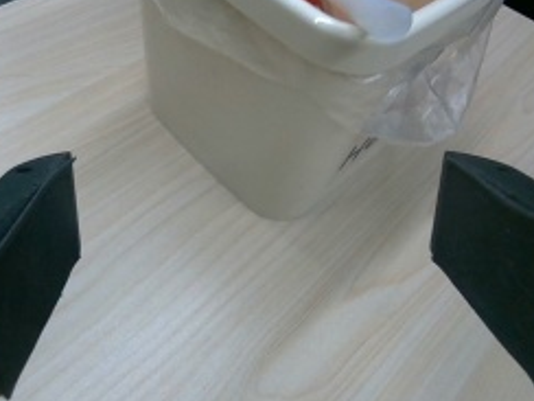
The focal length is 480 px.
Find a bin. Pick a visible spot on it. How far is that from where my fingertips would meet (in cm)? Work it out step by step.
Where the fingertips would meet: pixel (261, 178), depth ~ 11.4 cm
Bin: pixel (281, 88), depth ~ 20.7 cm
Forward = object depth - fingertip depth = 20.7 - 11.4 = 9.3 cm
Right of the fingertips ~ 1.6 cm
Down from the fingertips ~ -3.3 cm
Total distance = sqrt(forward**2 + right**2 + down**2) = sqrt(9.3**2 + 1.6**2 + (-3.3)**2) = 10.0 cm
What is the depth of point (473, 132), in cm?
35.4
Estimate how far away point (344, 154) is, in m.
0.250
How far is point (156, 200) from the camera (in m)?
0.289
